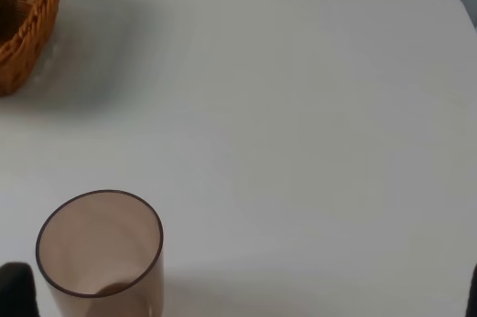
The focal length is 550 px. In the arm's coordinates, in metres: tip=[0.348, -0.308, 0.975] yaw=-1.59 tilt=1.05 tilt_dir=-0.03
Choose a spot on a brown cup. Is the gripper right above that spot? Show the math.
Brown cup: pixel (99, 247)
Spot straight below the gripper: below the picture
Offset right in the picture ≈ -0.085 m
Offset up in the picture ≈ 0.121 m
Picture right, in the arm's axes = (cos(yaw), sin(yaw)) = (cos(-1.59), sin(-1.59)) = (-0.019, -1.000)
Picture up, in the arm's axes = (-sin(yaw), cos(yaw)) = (1.000, -0.019)
Move = offset right × picture right + offset up × picture up = -0.085 × (-0.019, -1.000) + 0.121 × (1.000, -0.019) = (0.123, 0.083) m
Target = tip + move = (0.348, -0.308) + (0.123, 0.083) = (0.471, -0.225) m
Length of the move = √(0.123² + 0.083²) = 0.148 m
Lined up (within 0.02 m)? 0.148 ≥ 0.02, so no
